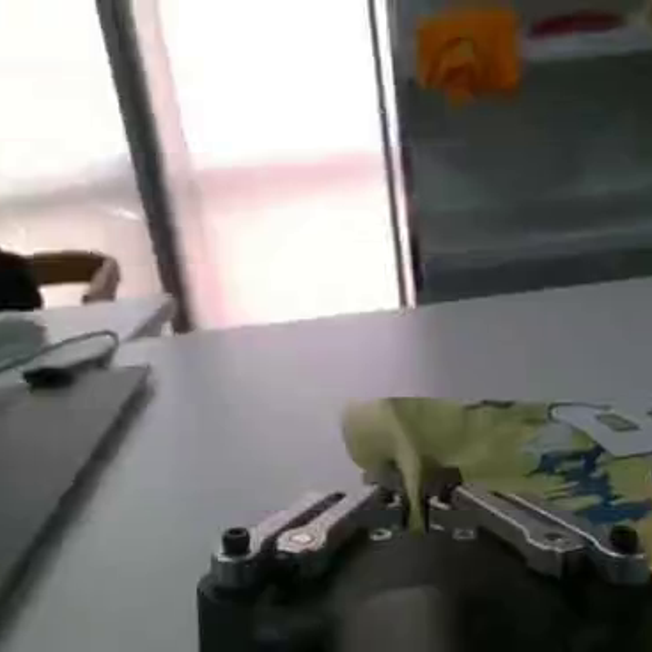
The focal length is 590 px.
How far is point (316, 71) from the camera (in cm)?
157.1
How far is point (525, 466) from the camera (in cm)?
31.5
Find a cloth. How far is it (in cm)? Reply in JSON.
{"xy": [470, 66], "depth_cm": 103.3}
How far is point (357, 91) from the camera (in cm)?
158.3
